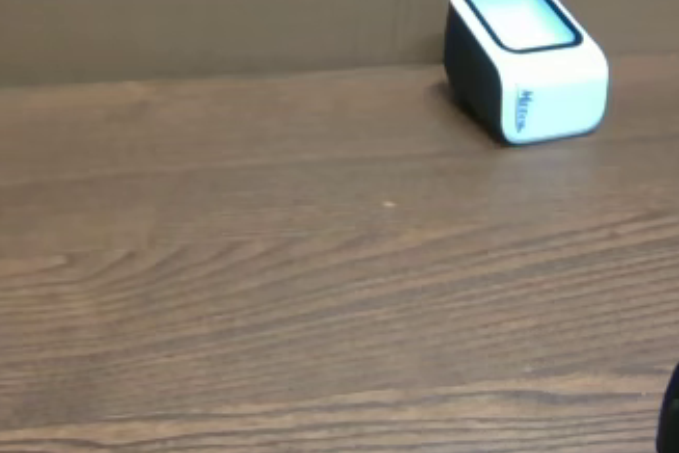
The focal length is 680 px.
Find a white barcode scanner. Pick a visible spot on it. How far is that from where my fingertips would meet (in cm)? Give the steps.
Where the fingertips would meet: at (283, 398), depth ≈ 9.5 cm
White barcode scanner: at (526, 63), depth ≈ 48.0 cm
Ahead = object depth − fingertip depth = 48.0 − 9.5 = 38.5 cm
Right of the fingertips ≈ 16.9 cm
Down from the fingertips ≈ -10.2 cm
Straight-line distance = √(ahead² + right² + down²) = √(38.5² + 16.9² + (-10.2)²) = 43.3 cm
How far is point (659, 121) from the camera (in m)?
0.526
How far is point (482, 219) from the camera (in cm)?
42.0
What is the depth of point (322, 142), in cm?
51.0
